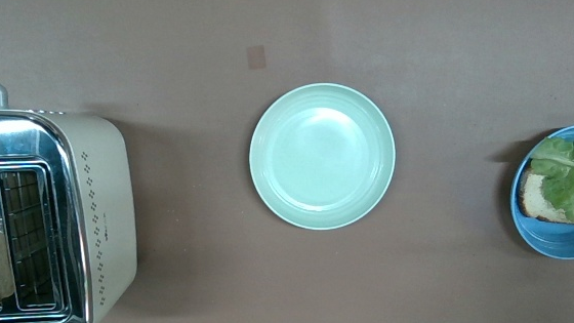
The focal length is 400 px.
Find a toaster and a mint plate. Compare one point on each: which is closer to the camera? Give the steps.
Toaster: pixel (98, 214), depth ~ 42.1 cm
Mint plate: pixel (321, 156), depth ~ 55.7 cm
Compare the depths: 42.1 < 55.7
Closer: toaster
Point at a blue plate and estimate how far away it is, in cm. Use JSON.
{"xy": [560, 240], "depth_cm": 59.8}
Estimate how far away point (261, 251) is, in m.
0.584
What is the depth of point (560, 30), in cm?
55.2
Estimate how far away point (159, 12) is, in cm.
51.9
